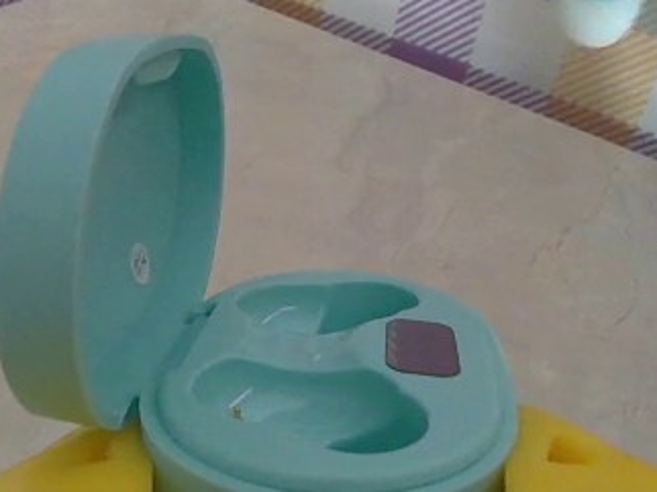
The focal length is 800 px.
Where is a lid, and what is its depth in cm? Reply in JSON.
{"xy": [72, 272], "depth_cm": 6.6}
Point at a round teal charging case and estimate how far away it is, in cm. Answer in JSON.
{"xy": [329, 415], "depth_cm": 8.5}
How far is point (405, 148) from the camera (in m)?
0.634
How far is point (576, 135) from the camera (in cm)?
70.0
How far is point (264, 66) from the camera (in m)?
0.715
